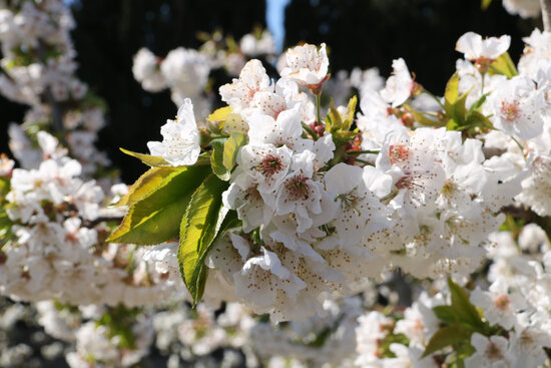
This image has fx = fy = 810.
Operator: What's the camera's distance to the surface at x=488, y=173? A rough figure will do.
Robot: From where the picture was taken, the surface at x=488, y=173 is about 38 cm away.
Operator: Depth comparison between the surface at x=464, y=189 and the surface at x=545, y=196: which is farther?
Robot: Of the surface at x=464, y=189 and the surface at x=545, y=196, the one sitting further away is the surface at x=545, y=196.
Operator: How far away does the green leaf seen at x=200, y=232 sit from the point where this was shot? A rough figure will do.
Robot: The camera sees the green leaf seen at x=200, y=232 at a depth of 35 cm.
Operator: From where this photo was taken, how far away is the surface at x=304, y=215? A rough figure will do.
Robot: The depth at the surface at x=304, y=215 is 34 cm.
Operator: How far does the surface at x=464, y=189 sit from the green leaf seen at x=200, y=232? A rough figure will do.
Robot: The straight-line distance between the green leaf seen at x=200, y=232 and the surface at x=464, y=189 is 13 cm.
